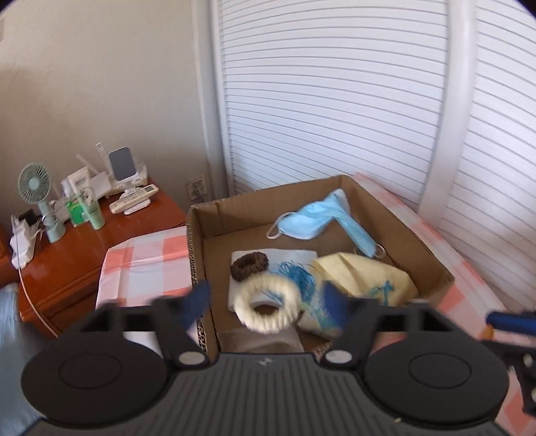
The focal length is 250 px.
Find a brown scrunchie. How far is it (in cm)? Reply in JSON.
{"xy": [249, 265], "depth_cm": 30.3}
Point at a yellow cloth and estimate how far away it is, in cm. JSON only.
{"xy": [365, 278], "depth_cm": 28.0}
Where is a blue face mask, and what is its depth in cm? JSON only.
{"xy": [318, 218], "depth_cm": 31.8}
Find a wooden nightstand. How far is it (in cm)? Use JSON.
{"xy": [76, 265], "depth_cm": 42.4}
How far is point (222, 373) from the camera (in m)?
0.05
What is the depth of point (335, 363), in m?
0.06
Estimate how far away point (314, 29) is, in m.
0.44
